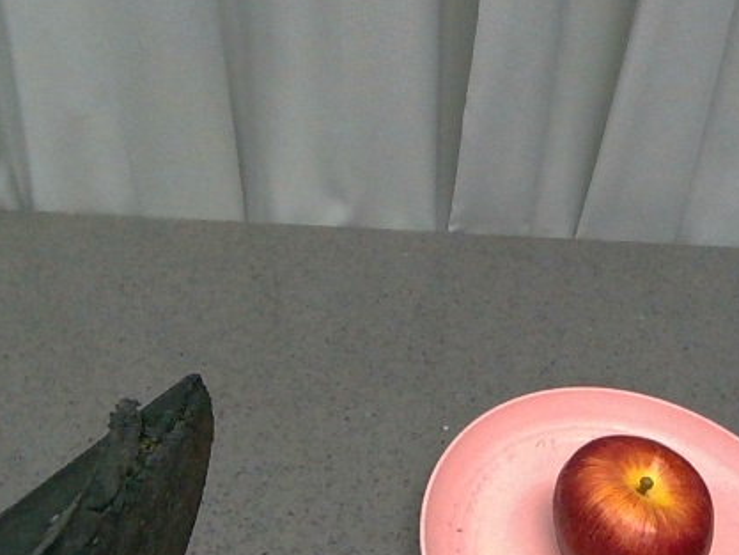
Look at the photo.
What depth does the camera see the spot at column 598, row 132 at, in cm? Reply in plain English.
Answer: The spot at column 598, row 132 has a depth from the camera of 62.8 cm.
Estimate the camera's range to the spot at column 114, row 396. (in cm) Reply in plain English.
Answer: The range from the camera to the spot at column 114, row 396 is 50.1 cm.
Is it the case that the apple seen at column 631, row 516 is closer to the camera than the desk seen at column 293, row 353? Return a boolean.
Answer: true
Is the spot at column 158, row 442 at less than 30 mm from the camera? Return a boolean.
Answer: false
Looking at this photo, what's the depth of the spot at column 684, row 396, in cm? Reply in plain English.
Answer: The spot at column 684, row 396 sits 50.2 cm from the camera.
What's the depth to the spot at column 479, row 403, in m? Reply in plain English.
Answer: The camera sees the spot at column 479, row 403 at a depth of 0.495 m.
